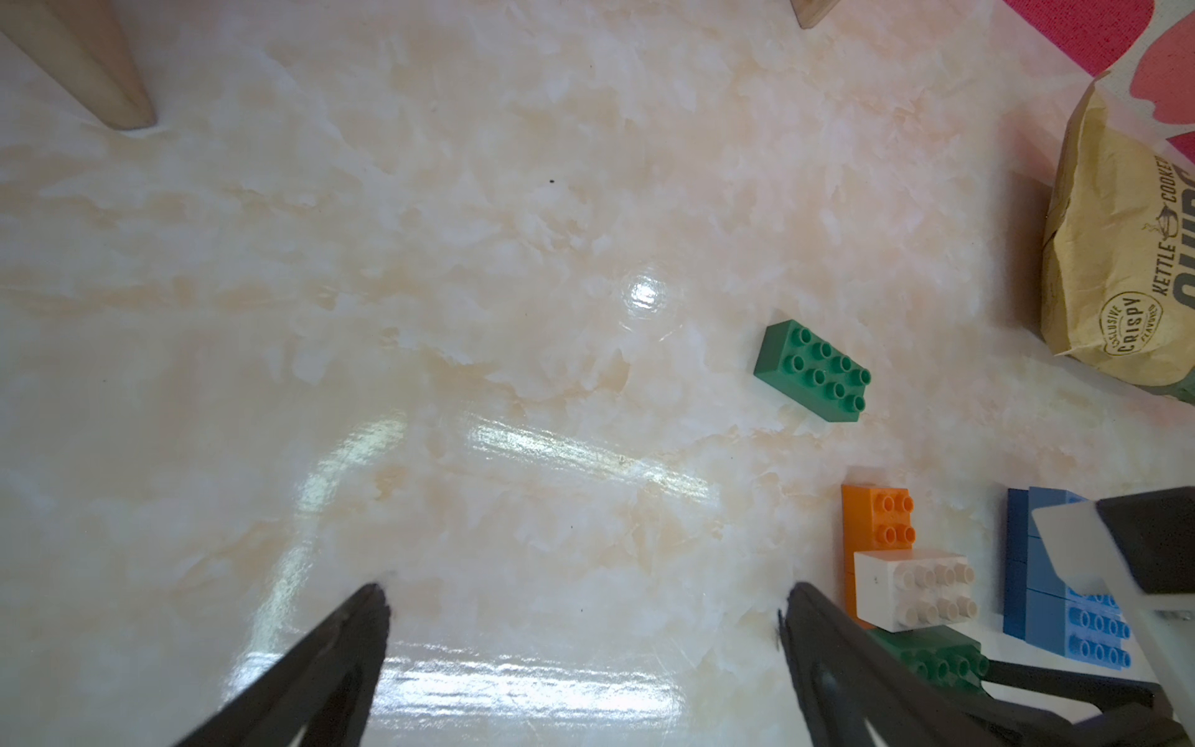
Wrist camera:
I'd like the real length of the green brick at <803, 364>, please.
approximately 2.7in
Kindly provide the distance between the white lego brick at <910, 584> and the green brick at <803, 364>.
approximately 4.7in
